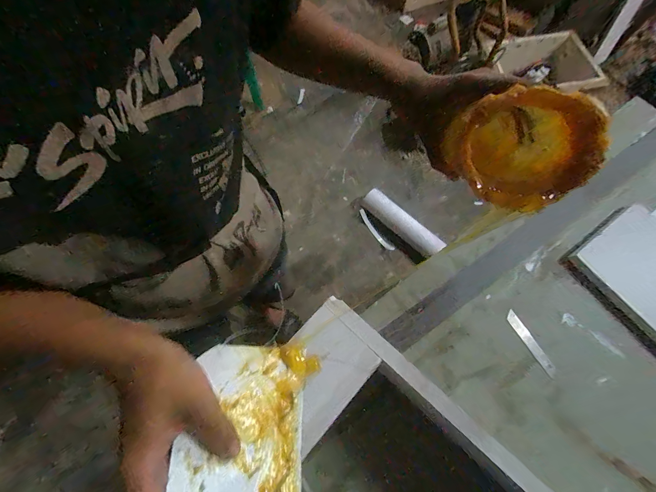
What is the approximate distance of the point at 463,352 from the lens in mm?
447

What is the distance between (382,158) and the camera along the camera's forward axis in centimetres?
164.5

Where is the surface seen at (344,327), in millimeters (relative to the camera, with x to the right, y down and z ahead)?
(19, 93, 337)

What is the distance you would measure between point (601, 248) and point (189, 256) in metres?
0.80

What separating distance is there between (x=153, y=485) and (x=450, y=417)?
0.871ft

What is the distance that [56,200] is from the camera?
199 mm

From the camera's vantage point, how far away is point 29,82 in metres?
0.22

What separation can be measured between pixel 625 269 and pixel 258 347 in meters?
0.77

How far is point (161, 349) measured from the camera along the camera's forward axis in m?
0.24

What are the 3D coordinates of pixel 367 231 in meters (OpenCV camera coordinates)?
(0.190, -0.069, 1.420)

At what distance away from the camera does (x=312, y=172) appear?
1522 mm

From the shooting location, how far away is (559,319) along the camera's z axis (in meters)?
0.47

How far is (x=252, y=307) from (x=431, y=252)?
36.45 inches

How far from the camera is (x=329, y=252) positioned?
1437mm

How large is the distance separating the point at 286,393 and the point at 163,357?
0.12 metres

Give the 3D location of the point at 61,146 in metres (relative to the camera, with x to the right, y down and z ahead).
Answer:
(-0.157, -0.059, 0.175)

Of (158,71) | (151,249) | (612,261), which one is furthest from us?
(612,261)

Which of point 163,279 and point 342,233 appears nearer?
point 163,279

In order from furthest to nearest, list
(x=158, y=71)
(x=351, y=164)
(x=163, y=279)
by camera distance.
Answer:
(x=351, y=164) > (x=163, y=279) > (x=158, y=71)

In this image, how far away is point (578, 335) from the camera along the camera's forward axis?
461mm

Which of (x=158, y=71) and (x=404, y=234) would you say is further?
(x=404, y=234)

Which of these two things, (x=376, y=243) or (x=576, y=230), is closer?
(x=576, y=230)

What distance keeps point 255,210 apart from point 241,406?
275 millimetres
